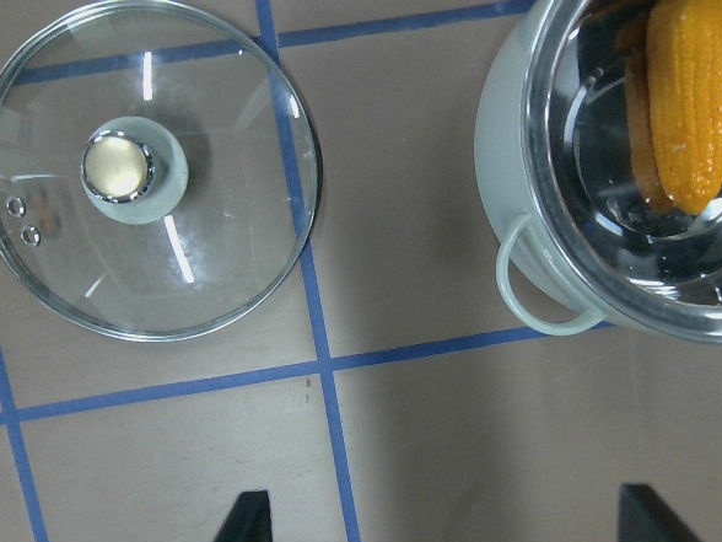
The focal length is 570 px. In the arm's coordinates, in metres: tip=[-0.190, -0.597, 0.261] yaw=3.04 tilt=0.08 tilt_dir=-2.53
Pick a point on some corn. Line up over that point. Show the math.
Corn: pixel (689, 31)
Going straight down, the gripper lands at: (394, 350)
Offset right in the image ~ 0.172 m
Offset up in the image ~ 0.197 m
Image right, in the arm's axes = (cos(yaw), sin(yaw)) = (cos(3.04), sin(3.04)) = (-0.995, 0.101)
Image up, in the arm's axes = (-sin(yaw), cos(yaw)) = (-0.101, -0.995)
Move = offset right * image right + offset up * image up = 0.172 * (-0.995, 0.101) + 0.197 * (-0.101, -0.995) = (-0.191, -0.179) m
Target = tip + move = (-0.190, -0.597) + (-0.191, -0.179) = (-0.381, -0.776) m
Length of the move = sqrt((-0.191)**2 + (-0.179)**2) = 0.262 m
Lined up already (within 0.02 m)? 0.262 >= 0.02, so no
